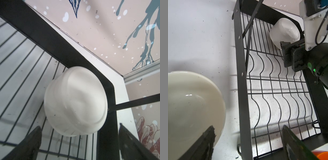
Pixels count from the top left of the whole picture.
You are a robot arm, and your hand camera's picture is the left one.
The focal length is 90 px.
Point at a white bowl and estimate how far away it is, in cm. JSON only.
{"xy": [75, 101], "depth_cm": 12.2}
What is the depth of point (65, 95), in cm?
11.7
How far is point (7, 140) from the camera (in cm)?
11.3
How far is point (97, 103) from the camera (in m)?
0.149
